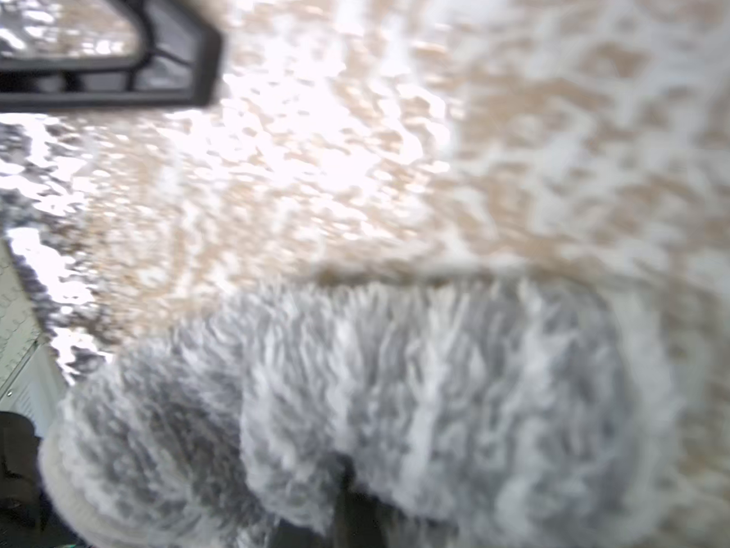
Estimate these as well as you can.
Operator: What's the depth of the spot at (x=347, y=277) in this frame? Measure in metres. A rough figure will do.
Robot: ~0.09 m
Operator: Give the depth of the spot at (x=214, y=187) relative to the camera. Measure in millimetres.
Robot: ~88 mm
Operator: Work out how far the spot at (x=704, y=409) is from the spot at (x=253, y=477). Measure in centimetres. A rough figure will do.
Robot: ~9 cm
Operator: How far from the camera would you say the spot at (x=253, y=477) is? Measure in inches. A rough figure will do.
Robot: ~4 in
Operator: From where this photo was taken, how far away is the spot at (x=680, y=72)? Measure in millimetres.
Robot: ~62 mm
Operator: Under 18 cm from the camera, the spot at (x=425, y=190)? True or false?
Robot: True
